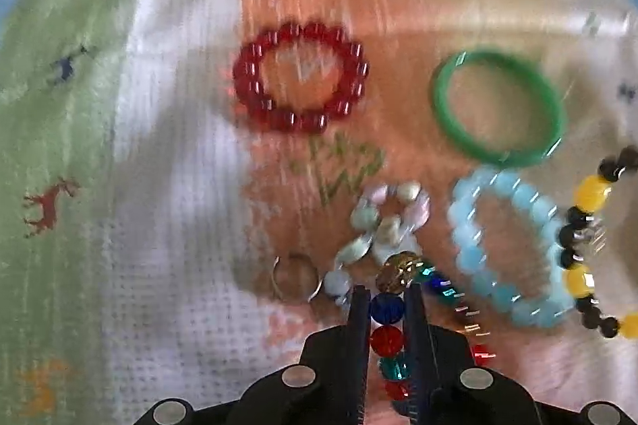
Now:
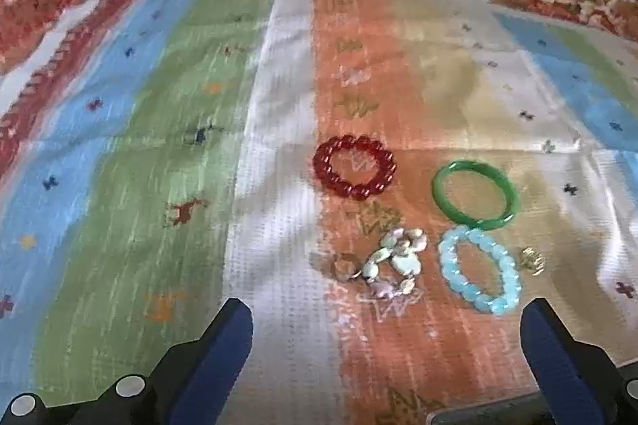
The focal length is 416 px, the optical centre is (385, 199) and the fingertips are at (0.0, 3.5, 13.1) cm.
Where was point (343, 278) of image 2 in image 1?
[293, 300]
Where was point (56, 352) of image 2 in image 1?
out of view
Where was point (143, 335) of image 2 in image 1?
out of view
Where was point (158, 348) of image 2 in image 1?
out of view
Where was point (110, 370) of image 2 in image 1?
out of view
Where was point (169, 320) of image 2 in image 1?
[52, 411]
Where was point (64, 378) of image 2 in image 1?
out of view
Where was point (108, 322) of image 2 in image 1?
out of view
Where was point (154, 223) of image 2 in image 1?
[15, 236]
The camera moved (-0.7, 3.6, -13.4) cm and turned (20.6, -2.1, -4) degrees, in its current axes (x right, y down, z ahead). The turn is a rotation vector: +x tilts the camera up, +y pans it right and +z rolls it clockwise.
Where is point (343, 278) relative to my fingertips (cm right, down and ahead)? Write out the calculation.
Match in image 1: (293, 300)
Lens distortion: small
With the camera's turn undone = (293, 300) rotated by (-20.6, 2.1, 4) degrees = (281, 472)
Parallax in y = 472 − 278 = 194 px
Pixels from centre = 472 − 199 = 273 px
Depth = (focal length × move down − pixels from centre × move ahead) / parallax = (416 × 3.6 − 273 × (-13.4)) / 194 = (1497.6 − (-3658.2)) / 194 = 5155.8 / 194 = 26.6 cm
Right of the camera = (x − centre x) × depth / focal length = (343 − 385) × 26.6 / 416 = -2.7 cm
Down from the camera = (y − centre y) × depth / focal length = (278 − 199) × 26.6 / 416 = 5.1 cm
From the fingertips = (right, down, depth) − fingertips = (-2.7, 5.1, 26.6) − (0.0, 3.5, 13.1) = (-2.7, 1.6, 13.5) cm
Between the fingers? no
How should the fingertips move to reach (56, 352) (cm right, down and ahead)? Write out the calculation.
Match in image 1: out of view, so can't triangulate
Depth by eye ≈ 17.7 cm
Right of the camera ≈ -19.6 cm
Down from the camera ≈ 9.2 cm
From the fingertips = (right, down, depth) − fingertips = (-19.6, 9.2, 17.7) − (0.0, 3.5, 13.1) = (-19.6, 5.7, 4.6) cm
Between the fingers? no
